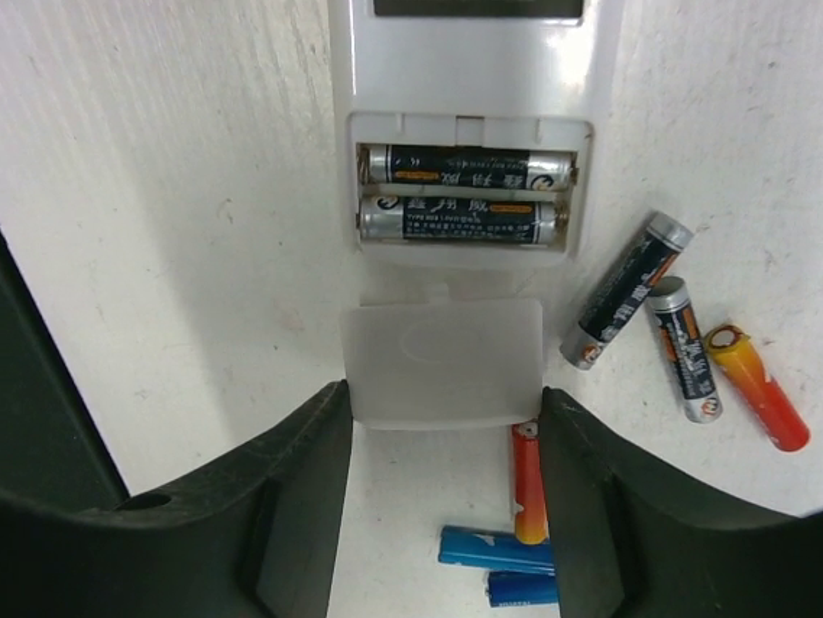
### As seen in the frame, should the remote control be carried up or down to reach the loose white battery cover @ (444, 362)?
down

### In camera depth, does carrying the remote control to the loose white battery cover @ (444, 362) take it farther from the lens or closer to the lens?
farther

